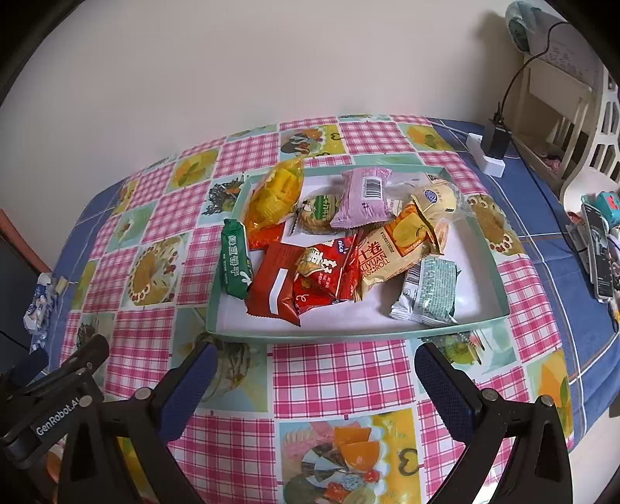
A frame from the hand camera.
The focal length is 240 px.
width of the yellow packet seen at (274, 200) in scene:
4.5 cm.
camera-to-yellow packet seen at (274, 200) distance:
24.5 cm.
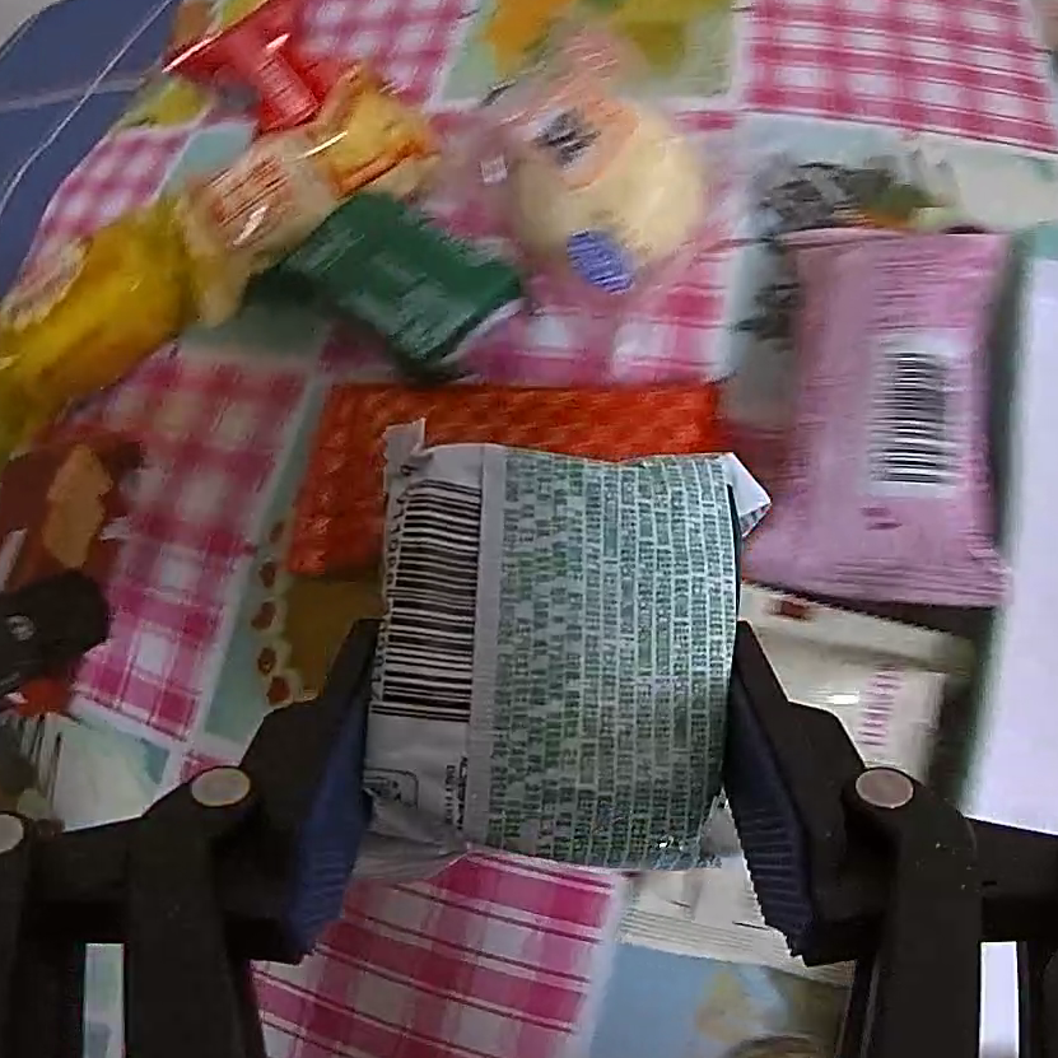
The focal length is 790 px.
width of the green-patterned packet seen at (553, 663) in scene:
4.6 cm.
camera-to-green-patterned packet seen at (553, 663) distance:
9.8 cm.
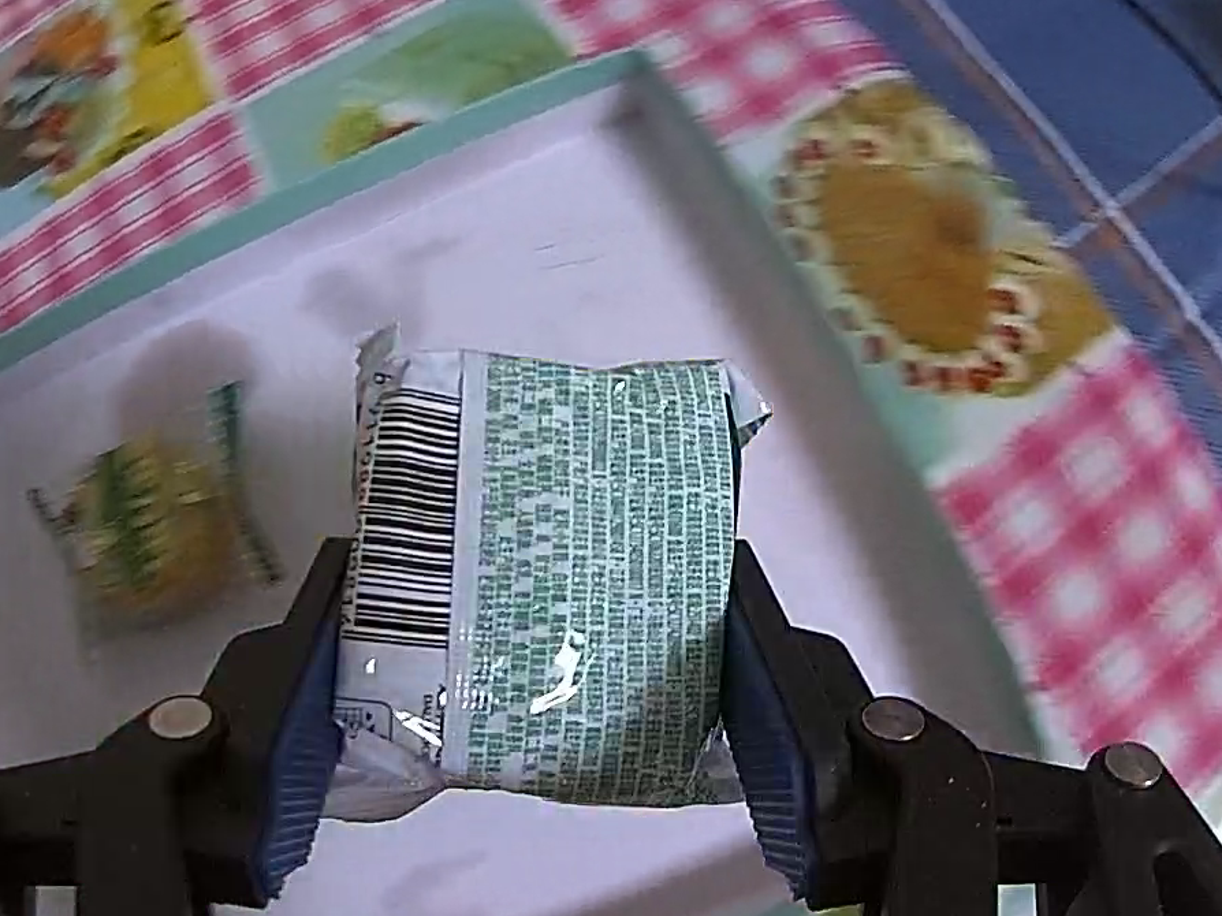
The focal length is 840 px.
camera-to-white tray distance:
25.6 cm.
